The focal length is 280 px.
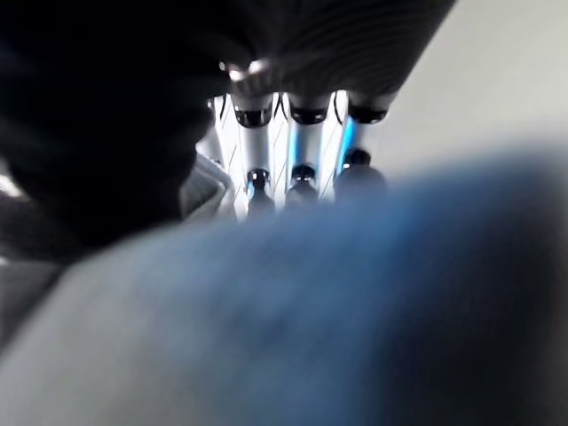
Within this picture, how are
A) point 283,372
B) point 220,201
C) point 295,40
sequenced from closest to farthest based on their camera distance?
point 283,372 → point 295,40 → point 220,201

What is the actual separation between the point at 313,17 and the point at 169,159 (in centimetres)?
4.5

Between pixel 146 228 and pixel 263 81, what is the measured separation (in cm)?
5.3

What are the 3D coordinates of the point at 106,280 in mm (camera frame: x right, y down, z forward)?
(-33, 11, 57)

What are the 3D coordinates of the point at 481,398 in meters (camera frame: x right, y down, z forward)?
(0.029, 0.023, 0.038)

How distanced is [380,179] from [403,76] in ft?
0.174

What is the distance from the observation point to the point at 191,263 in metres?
0.058

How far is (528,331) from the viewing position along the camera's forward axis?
0.141ft

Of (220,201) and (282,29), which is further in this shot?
(220,201)

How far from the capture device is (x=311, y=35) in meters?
0.066

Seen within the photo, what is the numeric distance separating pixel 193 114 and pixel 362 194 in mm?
41

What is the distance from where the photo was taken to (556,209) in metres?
0.061

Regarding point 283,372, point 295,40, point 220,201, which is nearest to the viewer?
point 283,372

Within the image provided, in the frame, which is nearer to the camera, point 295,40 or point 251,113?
point 295,40

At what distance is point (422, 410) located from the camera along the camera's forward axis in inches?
1.48

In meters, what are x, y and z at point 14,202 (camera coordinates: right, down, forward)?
(-0.060, -0.006, 0.065)

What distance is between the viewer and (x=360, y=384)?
0.135 feet

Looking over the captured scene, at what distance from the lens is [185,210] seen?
98 mm

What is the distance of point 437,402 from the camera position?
3.8cm

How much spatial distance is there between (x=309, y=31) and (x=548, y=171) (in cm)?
7.3

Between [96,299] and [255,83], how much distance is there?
0.070 meters

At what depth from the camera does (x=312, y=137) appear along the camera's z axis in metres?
0.134
